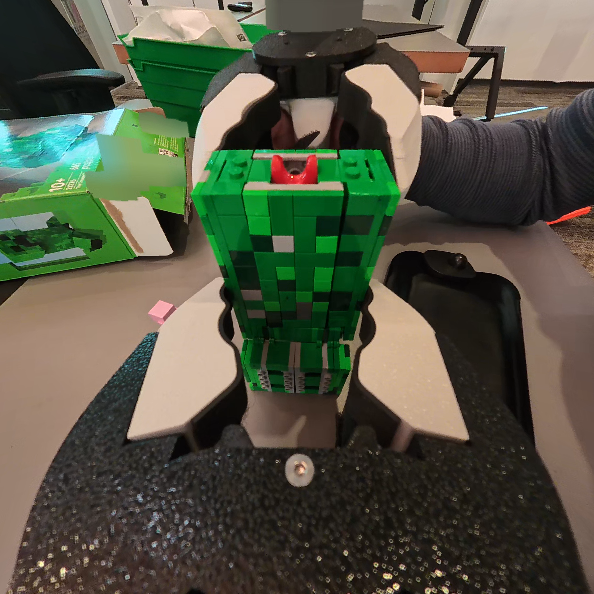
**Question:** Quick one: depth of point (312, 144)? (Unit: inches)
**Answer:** ~6.5 in

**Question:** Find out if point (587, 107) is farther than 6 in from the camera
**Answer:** Yep

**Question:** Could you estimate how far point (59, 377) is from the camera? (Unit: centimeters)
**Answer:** ~18.9 cm

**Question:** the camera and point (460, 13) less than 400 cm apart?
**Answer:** Yep

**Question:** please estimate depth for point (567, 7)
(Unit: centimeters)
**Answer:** ~250.4 cm

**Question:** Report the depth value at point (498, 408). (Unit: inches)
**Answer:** ~2.6 in

